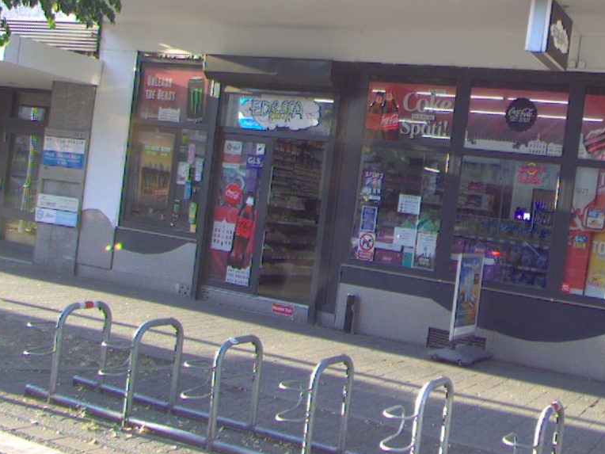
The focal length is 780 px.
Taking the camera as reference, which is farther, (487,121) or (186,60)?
(186,60)

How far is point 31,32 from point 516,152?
8177 millimetres

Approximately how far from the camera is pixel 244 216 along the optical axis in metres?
10.9

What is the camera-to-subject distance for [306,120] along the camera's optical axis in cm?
1037

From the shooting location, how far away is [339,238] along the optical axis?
1002cm

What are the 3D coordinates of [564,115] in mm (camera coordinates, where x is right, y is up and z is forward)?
(2926, 1218, 8421)

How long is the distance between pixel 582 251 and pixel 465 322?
1.52m

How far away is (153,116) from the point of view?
466 inches

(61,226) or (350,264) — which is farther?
(61,226)

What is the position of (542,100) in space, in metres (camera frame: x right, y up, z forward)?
(2.72, 1.39, 8.56)

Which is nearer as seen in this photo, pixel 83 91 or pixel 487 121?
pixel 487 121

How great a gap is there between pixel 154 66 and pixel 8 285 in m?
3.47

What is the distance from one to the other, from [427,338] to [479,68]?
315 centimetres

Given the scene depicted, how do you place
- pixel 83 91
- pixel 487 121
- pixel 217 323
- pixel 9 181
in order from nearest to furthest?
pixel 487 121 → pixel 217 323 → pixel 83 91 → pixel 9 181

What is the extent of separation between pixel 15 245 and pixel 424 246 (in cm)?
935

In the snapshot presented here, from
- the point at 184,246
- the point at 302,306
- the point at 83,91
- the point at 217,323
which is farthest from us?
the point at 83,91

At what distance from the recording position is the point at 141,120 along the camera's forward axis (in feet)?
39.1

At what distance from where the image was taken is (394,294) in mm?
9536

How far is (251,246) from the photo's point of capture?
10.8 m

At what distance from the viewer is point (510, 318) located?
8.67 metres

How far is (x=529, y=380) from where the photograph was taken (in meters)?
7.86

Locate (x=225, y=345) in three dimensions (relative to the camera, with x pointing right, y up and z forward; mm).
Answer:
(-751, -1177, 8311)

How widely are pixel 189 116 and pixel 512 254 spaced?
4.88 meters
